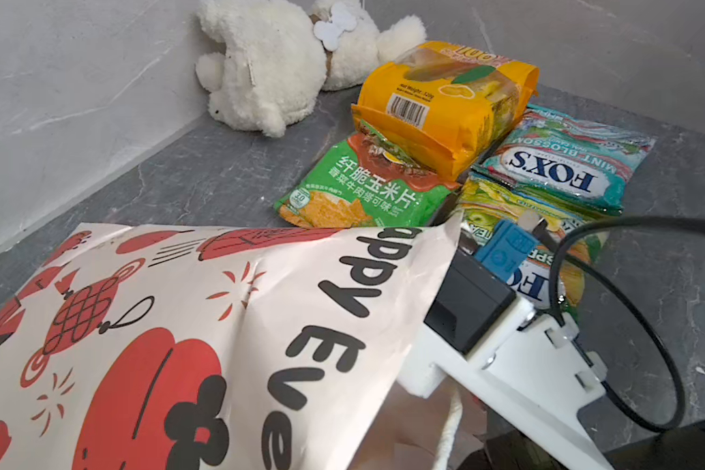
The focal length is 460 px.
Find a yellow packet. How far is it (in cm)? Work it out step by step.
Location: (449, 96)
Endpoints: (393, 62), (506, 133)
Span in pixels = sqrt((506 - 393)^2 + (133 - 62)^2) = 133 px
Real span ≈ 14.1 cm
Distance from the camera = focal length * real span / span in pixels = 460 * 14.1 / 133 = 48.8 cm
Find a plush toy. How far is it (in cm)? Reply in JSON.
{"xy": [290, 53], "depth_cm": 51.1}
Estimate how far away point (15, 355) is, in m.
0.203
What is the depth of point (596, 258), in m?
0.403
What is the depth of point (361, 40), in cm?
56.2
